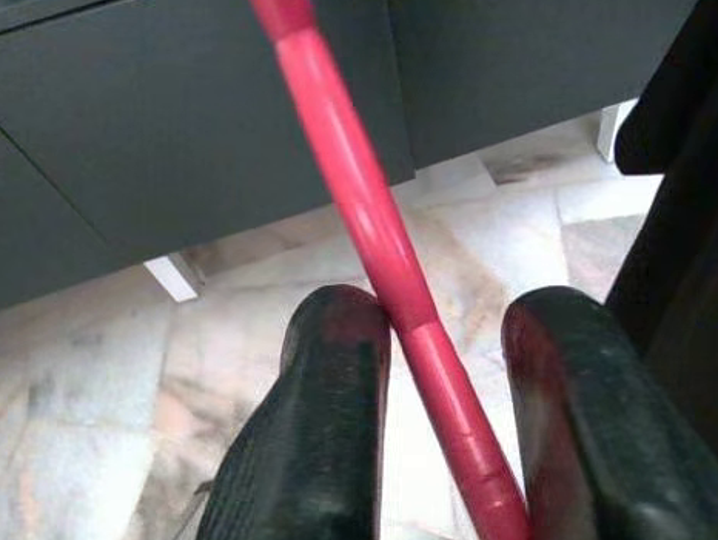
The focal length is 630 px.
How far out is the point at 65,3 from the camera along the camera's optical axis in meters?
0.53

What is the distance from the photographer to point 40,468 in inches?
36.73

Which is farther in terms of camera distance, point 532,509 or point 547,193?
point 547,193

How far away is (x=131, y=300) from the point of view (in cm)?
106.0

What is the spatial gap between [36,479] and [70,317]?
260 mm

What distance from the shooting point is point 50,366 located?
40.23 inches

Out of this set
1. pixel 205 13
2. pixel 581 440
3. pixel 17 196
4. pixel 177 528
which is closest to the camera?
pixel 581 440

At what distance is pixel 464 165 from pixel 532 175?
11.5 cm

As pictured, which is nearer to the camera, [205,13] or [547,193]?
[205,13]

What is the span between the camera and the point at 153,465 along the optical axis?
89.9 cm

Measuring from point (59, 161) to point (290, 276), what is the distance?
43.2 cm

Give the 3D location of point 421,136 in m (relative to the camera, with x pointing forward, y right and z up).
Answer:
(0.747, 0.076, 0.159)

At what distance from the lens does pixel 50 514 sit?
0.89 meters

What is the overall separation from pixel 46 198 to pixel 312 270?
42.4cm

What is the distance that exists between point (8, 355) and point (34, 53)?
654mm

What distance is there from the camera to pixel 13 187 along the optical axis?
26.19 inches

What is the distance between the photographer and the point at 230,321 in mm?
1000

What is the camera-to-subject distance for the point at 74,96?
0.59 meters

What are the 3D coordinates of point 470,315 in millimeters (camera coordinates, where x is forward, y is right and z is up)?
(914, 165, -66)

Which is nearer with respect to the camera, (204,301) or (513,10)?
(513,10)

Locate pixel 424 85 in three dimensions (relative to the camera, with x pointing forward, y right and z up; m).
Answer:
(0.681, 0.072, 0.200)

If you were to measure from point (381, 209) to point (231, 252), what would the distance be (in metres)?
0.99

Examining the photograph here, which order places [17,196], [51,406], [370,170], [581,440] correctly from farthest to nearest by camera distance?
[51,406]
[17,196]
[370,170]
[581,440]
